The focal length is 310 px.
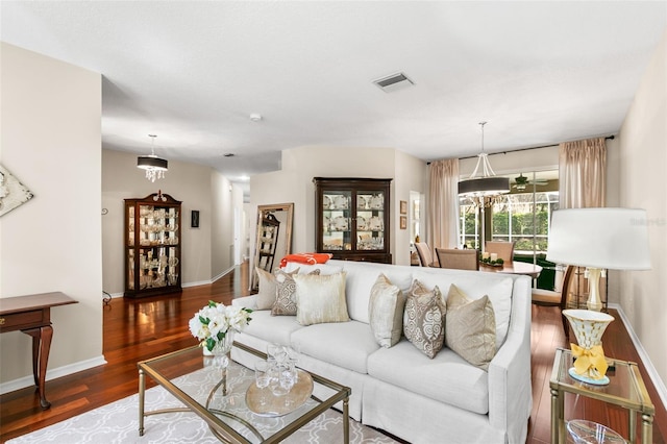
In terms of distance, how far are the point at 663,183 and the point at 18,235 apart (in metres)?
4.96

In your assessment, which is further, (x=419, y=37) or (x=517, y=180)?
(x=517, y=180)

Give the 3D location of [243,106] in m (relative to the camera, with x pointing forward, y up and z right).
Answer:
(3.58, 1.31, -1.03)

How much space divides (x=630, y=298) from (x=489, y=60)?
135 inches

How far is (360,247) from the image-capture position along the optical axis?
521 cm

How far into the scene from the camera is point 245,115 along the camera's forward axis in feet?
12.6

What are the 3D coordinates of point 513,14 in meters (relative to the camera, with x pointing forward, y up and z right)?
(2.03, 1.34, 1.16)

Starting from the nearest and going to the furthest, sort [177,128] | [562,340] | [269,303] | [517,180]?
[269,303], [562,340], [177,128], [517,180]

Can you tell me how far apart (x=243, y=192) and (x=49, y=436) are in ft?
31.9

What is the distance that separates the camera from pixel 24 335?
249 cm

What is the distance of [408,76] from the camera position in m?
2.88

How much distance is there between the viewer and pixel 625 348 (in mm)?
3189

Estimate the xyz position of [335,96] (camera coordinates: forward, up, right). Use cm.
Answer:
(331, 132, 2)

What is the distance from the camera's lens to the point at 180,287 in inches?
246

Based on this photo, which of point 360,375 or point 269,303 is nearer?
point 360,375

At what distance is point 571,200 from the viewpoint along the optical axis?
16.6ft

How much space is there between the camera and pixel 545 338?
3.57m

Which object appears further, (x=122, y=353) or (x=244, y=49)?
(x=122, y=353)

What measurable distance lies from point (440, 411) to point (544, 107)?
11.6ft

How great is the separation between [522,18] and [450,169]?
4.44m

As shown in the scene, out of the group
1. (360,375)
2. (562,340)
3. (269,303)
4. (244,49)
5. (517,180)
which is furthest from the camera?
(517,180)

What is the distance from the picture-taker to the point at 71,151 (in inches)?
107

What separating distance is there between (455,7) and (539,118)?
107 inches
